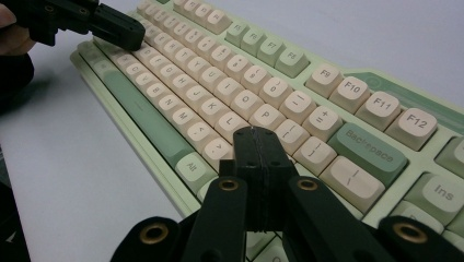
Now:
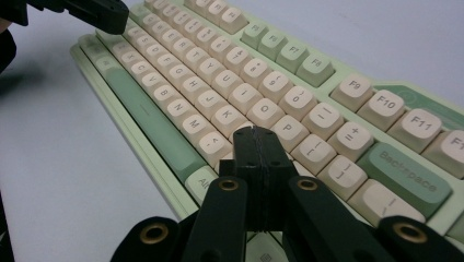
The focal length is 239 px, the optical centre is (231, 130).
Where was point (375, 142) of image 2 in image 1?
[344, 123]
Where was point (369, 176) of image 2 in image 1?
[337, 153]
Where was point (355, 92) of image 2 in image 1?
[325, 79]
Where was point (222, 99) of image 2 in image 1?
[208, 93]
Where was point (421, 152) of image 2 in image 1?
[384, 130]
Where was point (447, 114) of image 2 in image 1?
[406, 94]
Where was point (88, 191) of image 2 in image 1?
[90, 182]
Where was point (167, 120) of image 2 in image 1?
[159, 114]
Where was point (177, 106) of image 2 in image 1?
[168, 101]
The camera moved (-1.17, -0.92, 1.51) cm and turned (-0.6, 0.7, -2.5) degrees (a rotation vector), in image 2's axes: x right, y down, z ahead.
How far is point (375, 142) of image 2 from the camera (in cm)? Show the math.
Same point in image 1: (344, 123)
Lens distortion: small
Without the rotation = (344, 123) rotated by (0.6, -0.7, 2.5) degrees = (341, 125)
Parallax in x = 341 − 375 = -34 px
Pixels from centre = 341 − 231 = 110 px
Depth = (focal length × move right − pixels from centre × move ahead) / parallax = (239 × (-1.17) − 110 × 1.51) / (-34) = (-279.63 − 166.1) / (-34) = -445.73 / (-34) = 13.1 cm
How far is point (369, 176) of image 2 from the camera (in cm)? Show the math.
Same point in image 1: (337, 153)
Lens distortion: small
Without the rotation = (337, 153) rotated by (0.6, -0.7, 2.5) degrees = (332, 155)
Parallax in x = 332 − 369 = -37 px
Pixels from centre = 332 − 231 = 101 px
Depth = (focal length × move right − pixels from centre × move ahead) / parallax = (239 × (-1.17) − 101 × 1.51) / (-37) = (-279.63 − 152.51) / (-37) = -432.14 / (-37) = 11.7 cm
